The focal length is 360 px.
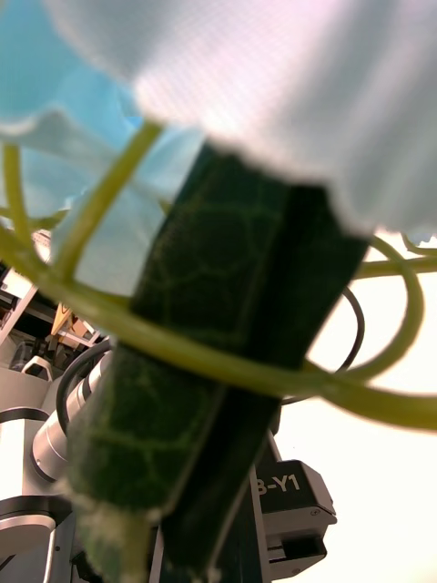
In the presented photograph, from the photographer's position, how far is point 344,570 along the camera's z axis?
0.38 metres

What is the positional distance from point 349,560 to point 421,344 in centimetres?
25.5

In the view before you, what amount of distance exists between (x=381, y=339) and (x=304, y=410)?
148 millimetres

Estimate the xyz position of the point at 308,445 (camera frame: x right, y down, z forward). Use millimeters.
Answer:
(129, 209, 486)

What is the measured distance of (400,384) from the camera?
1.409ft

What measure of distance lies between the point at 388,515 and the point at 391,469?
45 mm

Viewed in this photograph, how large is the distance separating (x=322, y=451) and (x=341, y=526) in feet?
0.28

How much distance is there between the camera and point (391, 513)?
14.71 inches

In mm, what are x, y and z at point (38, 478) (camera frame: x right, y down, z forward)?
(-211, 225, 428)

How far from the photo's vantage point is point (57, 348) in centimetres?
323.5

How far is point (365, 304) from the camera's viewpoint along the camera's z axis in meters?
0.52

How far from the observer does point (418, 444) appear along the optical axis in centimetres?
38.5

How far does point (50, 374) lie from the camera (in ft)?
8.42

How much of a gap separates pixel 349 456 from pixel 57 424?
350 mm

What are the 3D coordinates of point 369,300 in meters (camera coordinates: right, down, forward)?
(0.226, 0.011, 0.519)

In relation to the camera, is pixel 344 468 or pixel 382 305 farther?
pixel 382 305

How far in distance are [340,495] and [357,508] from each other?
0.079ft

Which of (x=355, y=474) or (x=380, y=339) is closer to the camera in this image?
(x=355, y=474)

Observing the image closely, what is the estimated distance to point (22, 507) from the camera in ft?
1.35

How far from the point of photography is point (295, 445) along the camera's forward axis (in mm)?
502
